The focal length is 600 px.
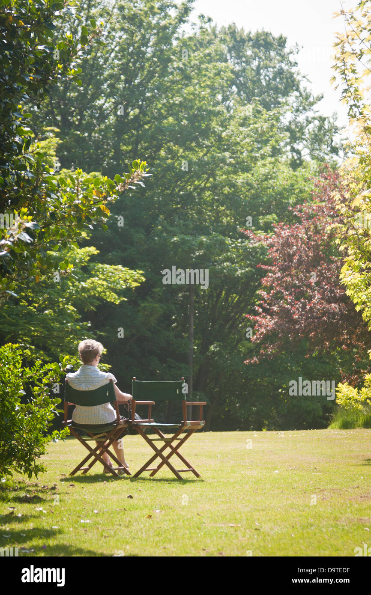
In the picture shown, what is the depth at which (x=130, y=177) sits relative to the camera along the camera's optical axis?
5605 mm

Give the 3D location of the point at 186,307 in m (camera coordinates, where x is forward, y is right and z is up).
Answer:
(28.27, 0.07, -0.48)

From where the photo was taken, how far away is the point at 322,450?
10516 millimetres

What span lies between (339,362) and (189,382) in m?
6.25

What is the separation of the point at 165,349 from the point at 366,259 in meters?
17.4

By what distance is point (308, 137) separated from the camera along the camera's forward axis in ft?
128

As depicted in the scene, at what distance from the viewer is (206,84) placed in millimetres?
28781

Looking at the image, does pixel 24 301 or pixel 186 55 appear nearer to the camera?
pixel 24 301

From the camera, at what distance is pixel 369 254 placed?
9812 mm

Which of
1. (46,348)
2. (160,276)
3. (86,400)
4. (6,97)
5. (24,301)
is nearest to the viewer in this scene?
(6,97)

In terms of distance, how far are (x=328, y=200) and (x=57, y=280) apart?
8906 mm

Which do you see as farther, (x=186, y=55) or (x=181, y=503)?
(x=186, y=55)

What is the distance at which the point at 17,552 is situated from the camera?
3.96 meters

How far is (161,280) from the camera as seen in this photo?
25.1m

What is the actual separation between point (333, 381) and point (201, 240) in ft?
26.5

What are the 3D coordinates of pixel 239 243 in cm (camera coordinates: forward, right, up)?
(2533, 230, 228)

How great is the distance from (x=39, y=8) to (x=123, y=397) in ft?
14.3

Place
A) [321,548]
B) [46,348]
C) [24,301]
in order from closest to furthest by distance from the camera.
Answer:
[321,548] → [24,301] → [46,348]

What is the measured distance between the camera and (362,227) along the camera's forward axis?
931 cm

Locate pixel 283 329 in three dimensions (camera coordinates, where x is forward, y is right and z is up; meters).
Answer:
(18.14, 2.98, -0.98)

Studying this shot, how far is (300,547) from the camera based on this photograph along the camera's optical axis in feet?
13.2

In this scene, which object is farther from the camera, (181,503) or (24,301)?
(24,301)
